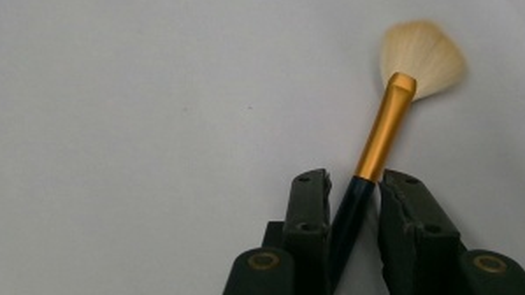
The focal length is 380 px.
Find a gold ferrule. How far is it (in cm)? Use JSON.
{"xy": [402, 85], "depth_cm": 11.5}
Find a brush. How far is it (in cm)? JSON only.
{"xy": [424, 62], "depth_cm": 11.4}
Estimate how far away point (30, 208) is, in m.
0.12
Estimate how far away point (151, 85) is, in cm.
12.9
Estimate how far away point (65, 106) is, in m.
0.13
